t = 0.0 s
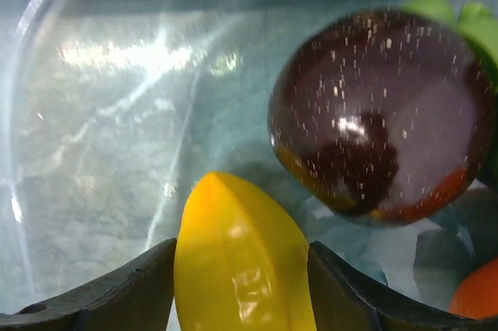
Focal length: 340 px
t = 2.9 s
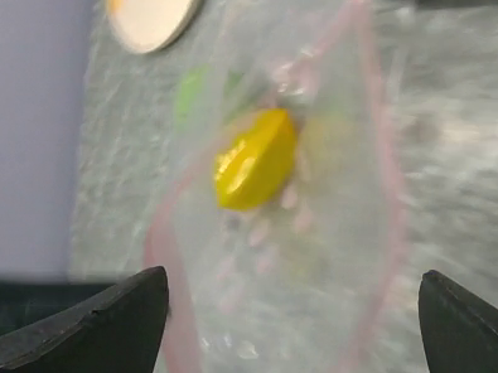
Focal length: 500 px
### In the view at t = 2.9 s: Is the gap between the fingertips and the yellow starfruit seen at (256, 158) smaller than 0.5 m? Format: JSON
{"value": true}

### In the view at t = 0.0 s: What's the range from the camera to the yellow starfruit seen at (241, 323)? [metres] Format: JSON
{"value_m": 0.12}

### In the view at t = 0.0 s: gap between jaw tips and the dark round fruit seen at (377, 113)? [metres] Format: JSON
{"value_m": 0.08}

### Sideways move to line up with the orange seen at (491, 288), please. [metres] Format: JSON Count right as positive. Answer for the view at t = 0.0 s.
{"right_m": 0.09}

